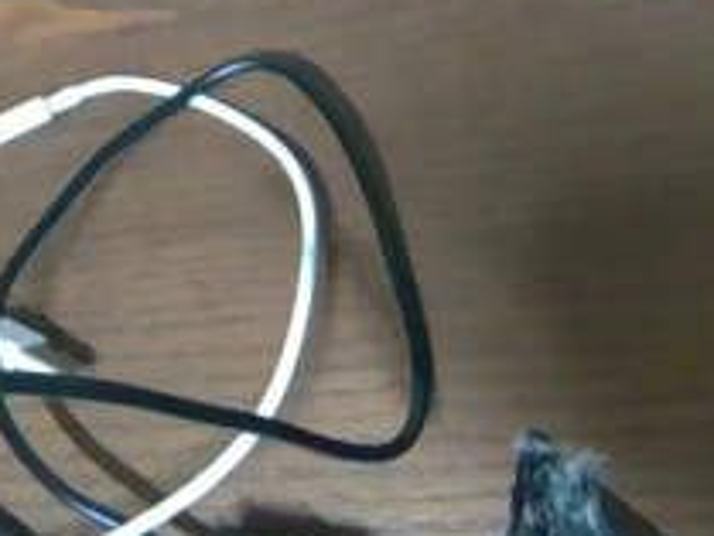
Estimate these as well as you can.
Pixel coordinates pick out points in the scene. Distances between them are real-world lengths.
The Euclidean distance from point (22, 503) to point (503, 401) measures 0.105 m.
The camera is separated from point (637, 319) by 0.224 m.
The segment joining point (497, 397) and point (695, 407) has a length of 0.036 m.
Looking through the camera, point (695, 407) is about 0.218 m away.
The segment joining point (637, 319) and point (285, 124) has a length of 0.085 m.
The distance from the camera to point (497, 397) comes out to 0.225 m.
